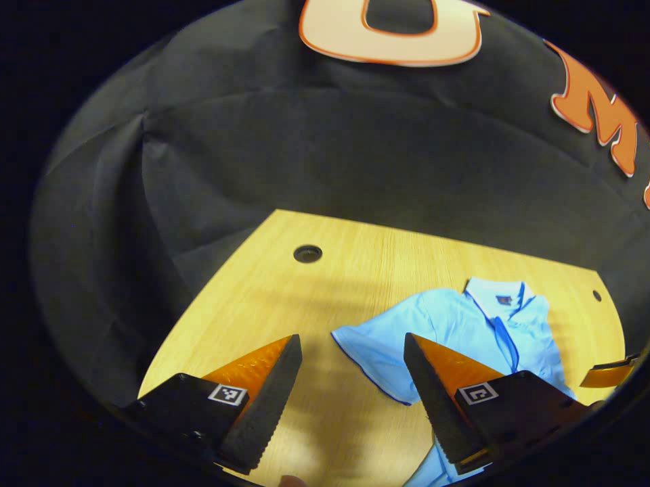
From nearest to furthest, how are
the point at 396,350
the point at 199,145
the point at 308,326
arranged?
1. the point at 396,350
2. the point at 308,326
3. the point at 199,145

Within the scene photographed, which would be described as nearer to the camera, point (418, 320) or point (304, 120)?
point (418, 320)

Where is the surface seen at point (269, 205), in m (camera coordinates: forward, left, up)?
(0.500, 0.133, 0.101)

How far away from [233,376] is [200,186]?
455 mm

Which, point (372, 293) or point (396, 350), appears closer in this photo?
point (396, 350)

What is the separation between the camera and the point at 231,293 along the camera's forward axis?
342 millimetres

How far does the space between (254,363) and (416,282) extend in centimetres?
33.3

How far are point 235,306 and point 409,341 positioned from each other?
0.28 metres

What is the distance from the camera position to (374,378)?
0.21 metres

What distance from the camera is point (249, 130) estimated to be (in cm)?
36.3

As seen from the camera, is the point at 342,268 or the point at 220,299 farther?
the point at 342,268

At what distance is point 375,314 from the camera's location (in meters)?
0.31

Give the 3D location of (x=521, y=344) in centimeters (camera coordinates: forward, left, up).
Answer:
(20.4, -31.5, -19.0)

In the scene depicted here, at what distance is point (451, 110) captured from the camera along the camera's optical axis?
0.24m

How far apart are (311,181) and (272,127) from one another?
0.15 meters

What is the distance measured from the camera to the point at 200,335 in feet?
0.89

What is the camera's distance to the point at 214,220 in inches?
18.51

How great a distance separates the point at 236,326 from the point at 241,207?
1.029 feet

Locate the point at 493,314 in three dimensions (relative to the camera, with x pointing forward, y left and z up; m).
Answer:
(0.267, -0.283, -0.137)

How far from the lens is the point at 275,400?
0.08 meters

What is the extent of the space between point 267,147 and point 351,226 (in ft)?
0.90

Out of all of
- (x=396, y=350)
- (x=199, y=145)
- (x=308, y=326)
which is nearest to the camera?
(x=396, y=350)

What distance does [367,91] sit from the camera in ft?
0.88
